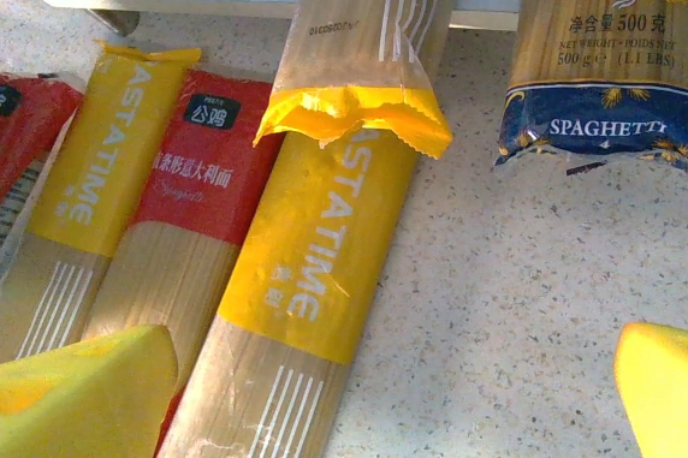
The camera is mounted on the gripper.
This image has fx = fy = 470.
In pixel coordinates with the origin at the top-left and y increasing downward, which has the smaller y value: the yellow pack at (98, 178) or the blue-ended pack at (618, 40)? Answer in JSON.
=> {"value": "the blue-ended pack"}
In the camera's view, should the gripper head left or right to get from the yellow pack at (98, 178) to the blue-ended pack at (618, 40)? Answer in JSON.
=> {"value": "right"}
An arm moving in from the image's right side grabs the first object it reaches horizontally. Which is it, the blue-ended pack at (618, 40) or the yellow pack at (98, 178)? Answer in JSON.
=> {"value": "the blue-ended pack"}
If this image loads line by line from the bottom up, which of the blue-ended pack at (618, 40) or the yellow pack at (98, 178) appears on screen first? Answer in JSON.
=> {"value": "the yellow pack"}
